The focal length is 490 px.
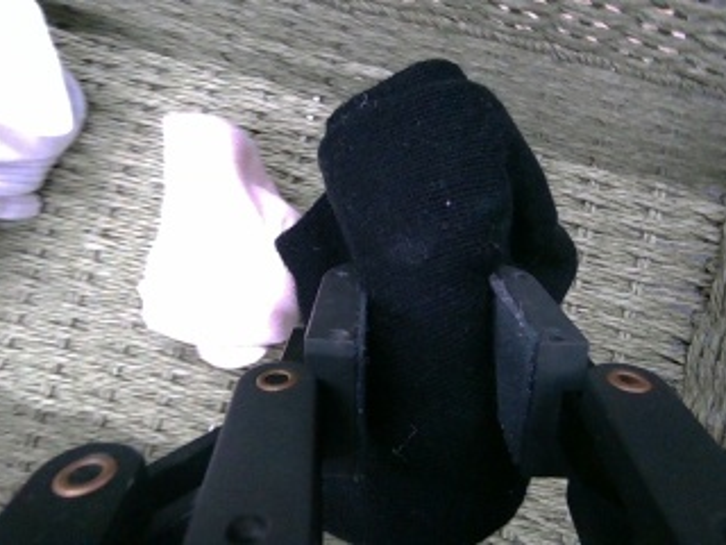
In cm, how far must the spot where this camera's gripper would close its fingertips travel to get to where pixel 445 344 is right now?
2.2

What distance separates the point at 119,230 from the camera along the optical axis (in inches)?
8.71

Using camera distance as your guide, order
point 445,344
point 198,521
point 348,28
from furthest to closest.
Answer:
point 348,28 > point 445,344 > point 198,521

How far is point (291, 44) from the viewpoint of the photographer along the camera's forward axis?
222 millimetres

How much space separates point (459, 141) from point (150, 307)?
14.2cm

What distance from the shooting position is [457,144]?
3.48 inches

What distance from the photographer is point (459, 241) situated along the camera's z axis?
0.292 ft

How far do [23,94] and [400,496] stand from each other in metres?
0.191

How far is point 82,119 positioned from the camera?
220mm

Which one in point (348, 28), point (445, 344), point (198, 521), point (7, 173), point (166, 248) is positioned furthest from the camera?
point (348, 28)

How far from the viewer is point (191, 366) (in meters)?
0.215

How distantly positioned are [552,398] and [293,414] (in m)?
0.040

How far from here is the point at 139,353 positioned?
0.217 meters

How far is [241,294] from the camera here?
173mm

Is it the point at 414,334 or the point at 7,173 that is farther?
the point at 7,173

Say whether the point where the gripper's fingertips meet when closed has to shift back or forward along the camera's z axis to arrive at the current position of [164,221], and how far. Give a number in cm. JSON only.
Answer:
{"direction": "forward", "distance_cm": 6.0}

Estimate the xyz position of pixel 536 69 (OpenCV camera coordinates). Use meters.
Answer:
(0.076, -0.089, 0.213)

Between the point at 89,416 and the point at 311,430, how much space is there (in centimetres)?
19.4

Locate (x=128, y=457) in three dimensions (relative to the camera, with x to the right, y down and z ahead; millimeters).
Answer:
(-29, 23, 62)

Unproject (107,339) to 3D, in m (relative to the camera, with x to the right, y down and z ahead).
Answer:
(-0.111, 0.029, 0.218)

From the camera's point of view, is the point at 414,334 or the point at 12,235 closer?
the point at 414,334

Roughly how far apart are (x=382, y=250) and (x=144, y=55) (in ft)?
0.632

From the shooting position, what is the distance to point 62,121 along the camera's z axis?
0.627ft

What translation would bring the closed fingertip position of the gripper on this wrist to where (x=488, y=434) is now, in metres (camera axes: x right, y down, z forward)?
(0.011, 0.022, -0.019)

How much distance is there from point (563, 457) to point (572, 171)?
6.36 inches

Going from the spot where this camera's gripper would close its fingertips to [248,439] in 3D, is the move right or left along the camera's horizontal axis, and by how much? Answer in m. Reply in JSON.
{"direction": "left", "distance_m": 0.027}

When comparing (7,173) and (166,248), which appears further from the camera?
(7,173)
